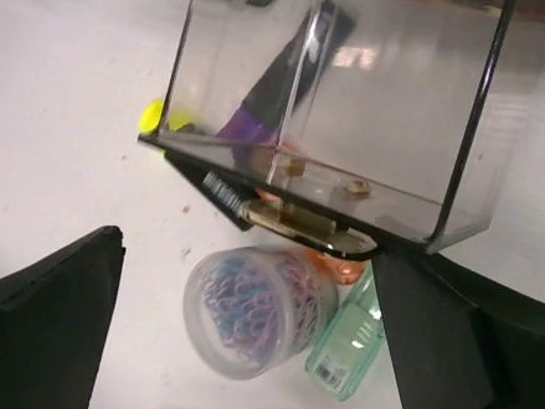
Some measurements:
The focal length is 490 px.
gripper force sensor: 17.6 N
- Can you tell how far the small green case seen at (349, 335) is from the camera? Report lengths in cm. Roughly is fine. Leave out the unit.
= 24
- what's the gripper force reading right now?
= 17.6 N
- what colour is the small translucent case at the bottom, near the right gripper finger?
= It's a translucent teal green.
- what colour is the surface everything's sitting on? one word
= White
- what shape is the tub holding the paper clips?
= a short round cylinder
- Does the spot at (92, 13) lie farther from the camera than the spot at (178, 175)?
= Yep.
